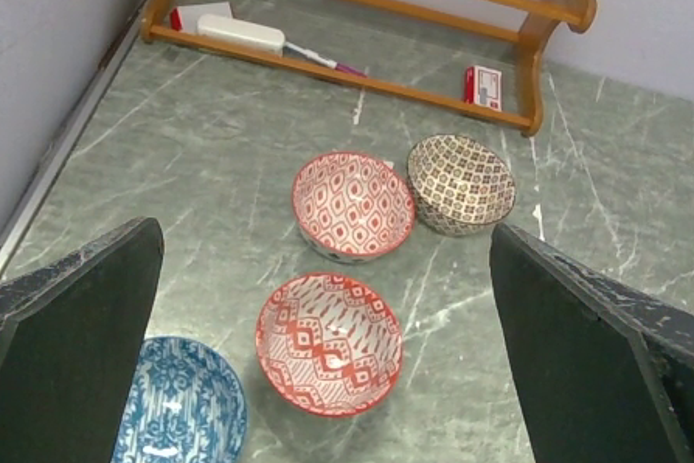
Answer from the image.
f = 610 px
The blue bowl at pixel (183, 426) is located 381 mm from the end effector's fingertips.
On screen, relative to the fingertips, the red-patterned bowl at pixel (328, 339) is lower.
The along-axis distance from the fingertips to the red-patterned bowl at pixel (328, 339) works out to 139 mm.
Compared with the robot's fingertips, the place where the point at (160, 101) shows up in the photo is higher.
